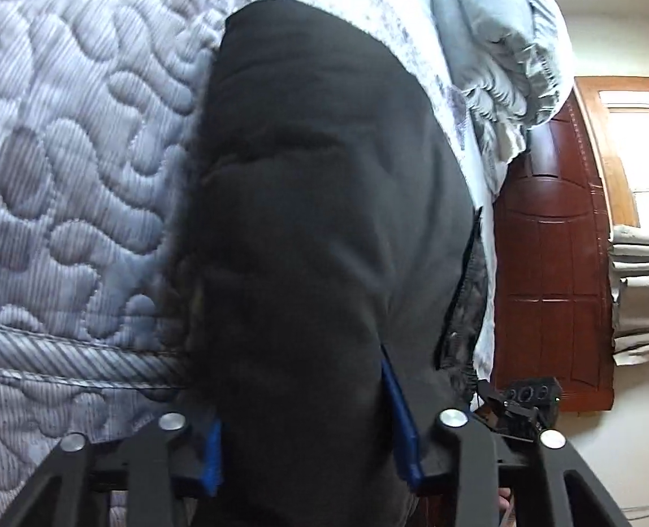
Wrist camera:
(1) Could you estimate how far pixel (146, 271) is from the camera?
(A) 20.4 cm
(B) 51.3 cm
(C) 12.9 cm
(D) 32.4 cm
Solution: C
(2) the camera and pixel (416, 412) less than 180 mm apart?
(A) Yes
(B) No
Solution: A
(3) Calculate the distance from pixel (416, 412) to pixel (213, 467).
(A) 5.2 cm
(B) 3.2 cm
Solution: A
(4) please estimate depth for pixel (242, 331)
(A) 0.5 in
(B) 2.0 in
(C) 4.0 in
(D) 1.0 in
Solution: C
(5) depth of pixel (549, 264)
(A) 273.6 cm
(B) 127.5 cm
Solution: B
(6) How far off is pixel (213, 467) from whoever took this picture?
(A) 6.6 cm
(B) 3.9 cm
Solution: A
